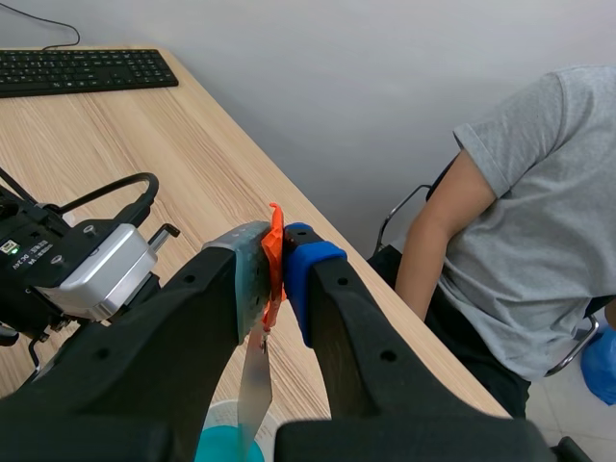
Question: how about the spot at column 270, row 108, is it farther than 15 inches from the camera
Answer: yes

Question: Please compute the straight-line distance between the spot at column 286, row 187 and the spot at column 210, row 43. Tell me briefly.
Answer: 16.2 inches or so.

Question: Work out how far the spot at column 401, row 138 is from the spot at column 588, row 220. Tell me briefly.
Answer: Estimated: 18.2 inches.

Question: Guess how far the spot at column 210, row 43 is from the lens. Tell me briefly.
Answer: I'd estimate 32.0 inches.

Question: hey which is further back, the spot at column 567, row 449 or the spot at column 101, row 74
Tell me briefly.
Answer: The spot at column 567, row 449, I'd say.

Question: How far is the spot at column 401, row 138 from where the picture was taken? Tell me briefly.
Answer: The spot at column 401, row 138 sits about 37.6 inches away.

Question: Could you work out the distance between the spot at column 567, row 449 and the spot at column 270, row 108? Tell me briefly.
Answer: I'd say 58.8 inches.

